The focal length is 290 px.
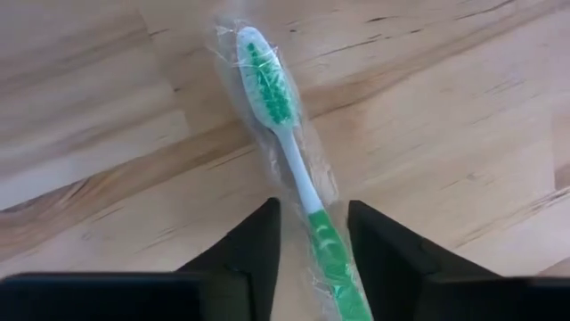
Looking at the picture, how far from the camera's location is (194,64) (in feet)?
0.28

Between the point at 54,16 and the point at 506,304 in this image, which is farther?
the point at 54,16

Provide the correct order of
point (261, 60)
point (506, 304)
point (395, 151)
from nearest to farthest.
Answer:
point (506, 304) < point (261, 60) < point (395, 151)

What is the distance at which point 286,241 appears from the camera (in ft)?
0.36

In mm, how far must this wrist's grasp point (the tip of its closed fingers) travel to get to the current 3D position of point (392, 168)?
36

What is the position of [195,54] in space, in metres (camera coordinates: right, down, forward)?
(-0.027, -0.032, 0.085)

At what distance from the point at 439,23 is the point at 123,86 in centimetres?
10.8

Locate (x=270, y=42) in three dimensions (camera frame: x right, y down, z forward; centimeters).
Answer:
(-0.5, -3.7, 8.8)

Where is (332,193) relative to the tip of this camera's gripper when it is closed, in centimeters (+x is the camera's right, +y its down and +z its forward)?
(0.7, -0.7, 0.0)

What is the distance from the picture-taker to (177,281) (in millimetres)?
34

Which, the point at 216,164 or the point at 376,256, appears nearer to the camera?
the point at 376,256

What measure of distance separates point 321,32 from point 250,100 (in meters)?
0.03

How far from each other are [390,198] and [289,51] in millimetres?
71

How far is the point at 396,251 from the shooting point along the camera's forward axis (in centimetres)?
6.6

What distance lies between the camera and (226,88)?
89mm

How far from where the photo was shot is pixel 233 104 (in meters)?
0.09

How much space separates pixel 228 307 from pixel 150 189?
64 mm

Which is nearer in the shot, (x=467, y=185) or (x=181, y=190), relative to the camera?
(x=181, y=190)

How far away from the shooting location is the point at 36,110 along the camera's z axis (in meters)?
0.08

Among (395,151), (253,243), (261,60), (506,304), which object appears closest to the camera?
(506,304)

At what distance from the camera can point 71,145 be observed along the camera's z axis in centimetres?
8.7

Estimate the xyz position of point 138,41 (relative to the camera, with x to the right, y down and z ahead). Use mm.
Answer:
(-43, -35, 82)

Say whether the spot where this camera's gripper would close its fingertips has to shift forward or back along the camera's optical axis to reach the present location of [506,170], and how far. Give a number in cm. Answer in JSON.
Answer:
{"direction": "forward", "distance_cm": 1.9}

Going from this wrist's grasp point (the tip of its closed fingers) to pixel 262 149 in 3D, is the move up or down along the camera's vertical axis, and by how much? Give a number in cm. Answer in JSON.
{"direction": "up", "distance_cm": 2.4}

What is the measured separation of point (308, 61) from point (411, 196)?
0.231 feet

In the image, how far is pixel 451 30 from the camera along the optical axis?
0.10m
